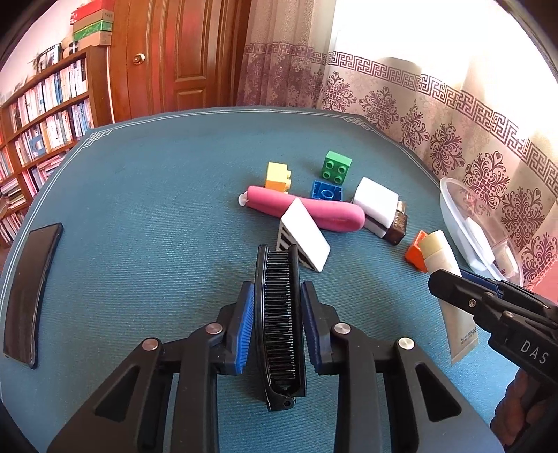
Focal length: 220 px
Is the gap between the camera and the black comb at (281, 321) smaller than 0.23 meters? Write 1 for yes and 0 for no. 1
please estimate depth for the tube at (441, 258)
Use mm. 118
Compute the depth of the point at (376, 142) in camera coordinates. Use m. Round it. 0.41
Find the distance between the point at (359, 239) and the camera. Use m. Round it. 0.20
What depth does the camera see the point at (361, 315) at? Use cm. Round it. 15
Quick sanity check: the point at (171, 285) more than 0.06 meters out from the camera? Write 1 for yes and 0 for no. 1
